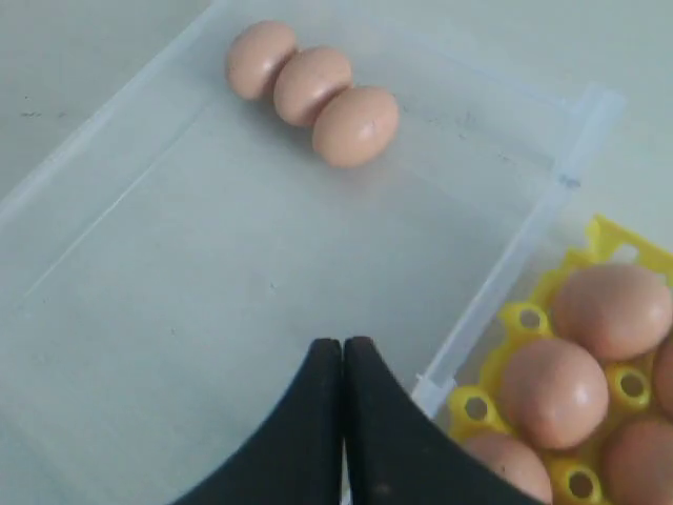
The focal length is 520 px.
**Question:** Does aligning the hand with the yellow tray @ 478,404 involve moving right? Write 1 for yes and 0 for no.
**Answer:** 1

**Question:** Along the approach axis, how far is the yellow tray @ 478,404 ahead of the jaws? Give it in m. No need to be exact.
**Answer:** The fingertips would come level with the yellow tray @ 478,404 after a forward move of 0.09 metres.

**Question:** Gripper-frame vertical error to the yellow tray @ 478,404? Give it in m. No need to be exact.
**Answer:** The TCP, moving up or down in the gripper's own frame to center on the yellow tray @ 478,404, needs to go 0.08 metres down.

